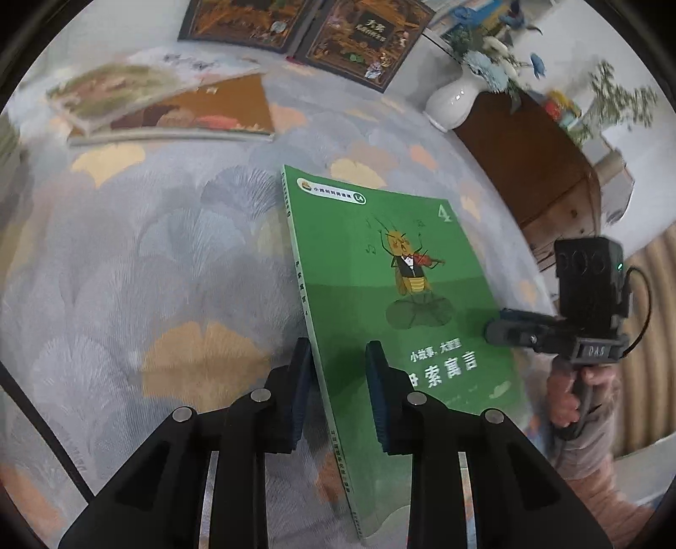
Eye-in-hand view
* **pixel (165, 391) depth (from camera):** 3.3 inches
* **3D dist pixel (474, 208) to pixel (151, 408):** 15.4 inches
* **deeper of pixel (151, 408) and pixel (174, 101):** pixel (174, 101)
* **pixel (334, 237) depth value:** 6.2 inches
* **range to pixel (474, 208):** 12.4 inches
